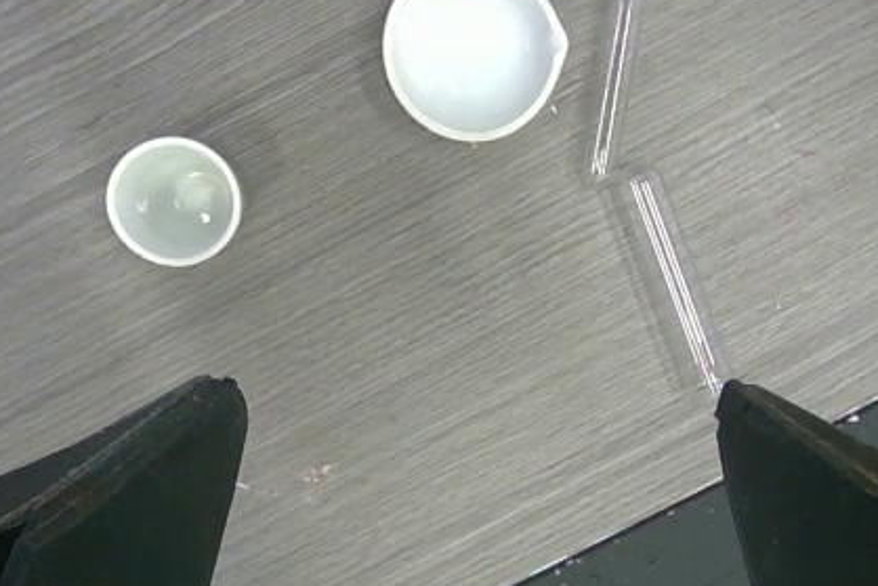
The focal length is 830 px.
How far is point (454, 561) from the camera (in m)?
0.35
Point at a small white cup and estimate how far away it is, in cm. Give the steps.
Position in the image: (171, 198)
Edges: (106, 201), (240, 201)
Size in pixels = 240 - 106 = 134 px
Actual size ≈ 4.6 cm
Distance from the camera = focal length · actual size / size in pixels = 830 · 4.6 / 134 = 28.5 cm
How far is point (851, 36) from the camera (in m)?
0.33
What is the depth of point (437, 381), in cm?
33.9
